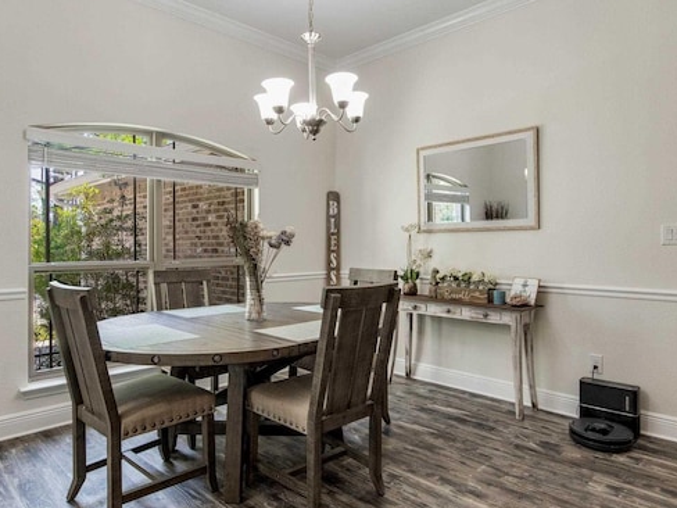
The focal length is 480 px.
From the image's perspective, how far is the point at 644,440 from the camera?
2.89 metres

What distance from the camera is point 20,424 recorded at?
286cm

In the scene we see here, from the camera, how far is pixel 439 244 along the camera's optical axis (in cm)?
401

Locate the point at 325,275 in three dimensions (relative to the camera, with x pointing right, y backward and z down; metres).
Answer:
(-0.13, -4.70, 0.21)

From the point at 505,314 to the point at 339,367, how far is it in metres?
1.67

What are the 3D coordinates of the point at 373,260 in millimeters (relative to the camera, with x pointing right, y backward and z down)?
(326, -4494, 57)

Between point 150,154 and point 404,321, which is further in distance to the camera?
point 404,321

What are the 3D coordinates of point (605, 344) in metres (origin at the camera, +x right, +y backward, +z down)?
(1.71, -3.15, 0.58)

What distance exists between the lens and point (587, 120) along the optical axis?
3.19m

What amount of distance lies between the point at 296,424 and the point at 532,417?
1.94 meters

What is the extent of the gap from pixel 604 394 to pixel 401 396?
1.35m

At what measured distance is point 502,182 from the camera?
3.60m

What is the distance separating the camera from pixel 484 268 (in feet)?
12.2

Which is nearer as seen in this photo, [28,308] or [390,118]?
[28,308]

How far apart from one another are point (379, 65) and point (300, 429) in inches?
137

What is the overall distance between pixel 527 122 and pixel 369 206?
1.57m

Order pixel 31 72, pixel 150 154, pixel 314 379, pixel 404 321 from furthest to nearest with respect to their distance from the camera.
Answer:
pixel 404 321, pixel 150 154, pixel 31 72, pixel 314 379

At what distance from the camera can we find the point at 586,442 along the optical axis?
2759 mm

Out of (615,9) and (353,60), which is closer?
(615,9)

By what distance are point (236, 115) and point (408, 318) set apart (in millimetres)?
2244

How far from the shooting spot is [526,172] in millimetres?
3477

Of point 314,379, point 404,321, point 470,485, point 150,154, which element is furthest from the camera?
point 404,321

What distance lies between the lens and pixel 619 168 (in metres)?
3.07
